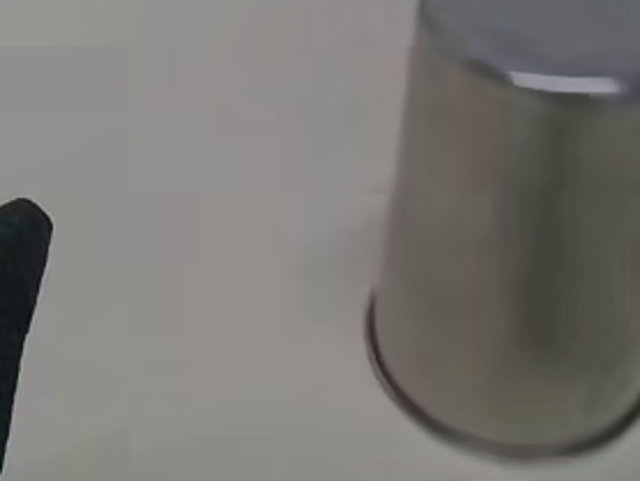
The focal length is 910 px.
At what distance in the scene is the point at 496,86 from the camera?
13.2cm

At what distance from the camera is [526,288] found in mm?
151

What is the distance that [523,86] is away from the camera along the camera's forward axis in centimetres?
12.9

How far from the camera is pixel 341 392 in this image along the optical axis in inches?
7.31

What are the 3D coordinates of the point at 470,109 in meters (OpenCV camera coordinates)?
(0.022, -0.020, 0.136)

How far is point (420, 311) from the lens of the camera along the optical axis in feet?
0.55

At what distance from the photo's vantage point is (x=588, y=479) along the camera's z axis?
17.0 centimetres

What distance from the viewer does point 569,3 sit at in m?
0.14

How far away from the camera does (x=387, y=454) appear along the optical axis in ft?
0.58

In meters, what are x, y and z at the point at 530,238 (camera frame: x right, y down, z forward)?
(0.033, -0.001, 0.144)

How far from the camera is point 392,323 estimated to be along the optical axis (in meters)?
0.18
